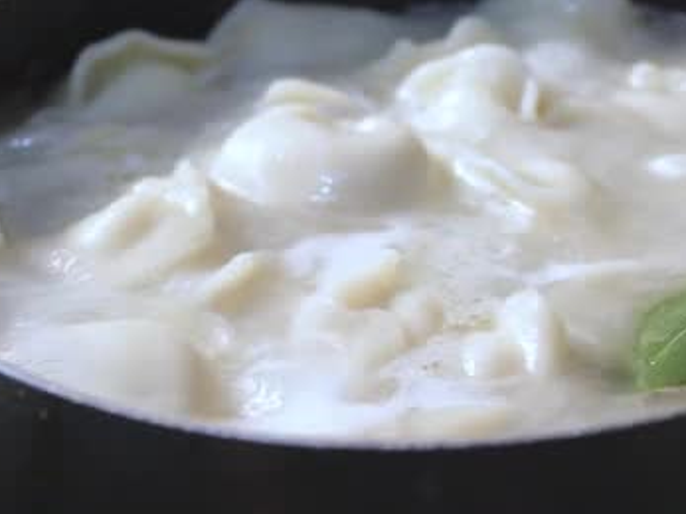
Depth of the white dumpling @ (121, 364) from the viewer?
44.0 cm
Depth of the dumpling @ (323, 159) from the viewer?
51.1 cm
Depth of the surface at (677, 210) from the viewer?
50.4 cm
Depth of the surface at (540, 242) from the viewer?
49.6 cm
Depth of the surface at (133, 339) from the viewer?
44.5 cm
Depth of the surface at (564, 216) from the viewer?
49.8 cm
